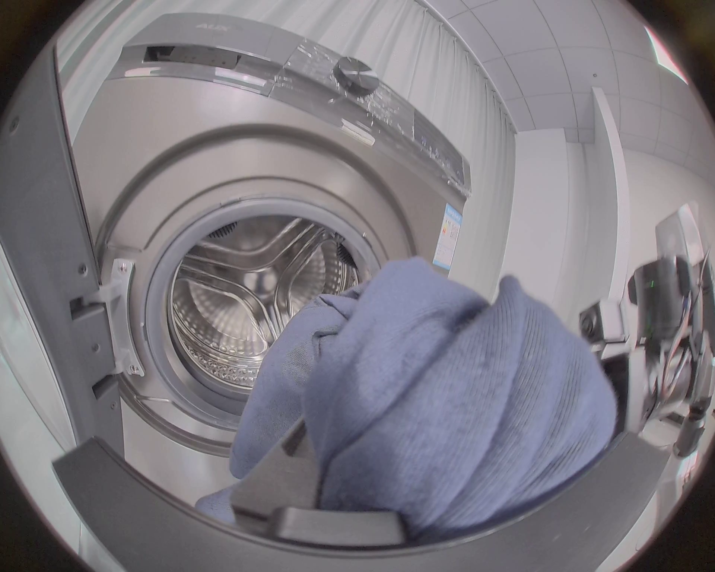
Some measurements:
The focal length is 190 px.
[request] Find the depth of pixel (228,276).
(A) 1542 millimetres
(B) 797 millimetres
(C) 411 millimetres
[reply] (C)
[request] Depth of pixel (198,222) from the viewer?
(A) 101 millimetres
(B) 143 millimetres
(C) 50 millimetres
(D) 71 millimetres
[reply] (B)
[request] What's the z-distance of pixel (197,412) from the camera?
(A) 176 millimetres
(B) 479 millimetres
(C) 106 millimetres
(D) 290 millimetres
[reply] (A)
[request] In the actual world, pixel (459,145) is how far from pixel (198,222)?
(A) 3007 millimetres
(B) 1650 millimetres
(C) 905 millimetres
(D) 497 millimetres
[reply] (B)
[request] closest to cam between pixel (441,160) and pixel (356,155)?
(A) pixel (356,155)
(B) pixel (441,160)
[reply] (A)
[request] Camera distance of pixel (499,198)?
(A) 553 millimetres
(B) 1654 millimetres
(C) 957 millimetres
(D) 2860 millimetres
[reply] (B)
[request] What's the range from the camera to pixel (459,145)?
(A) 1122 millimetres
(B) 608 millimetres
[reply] (A)
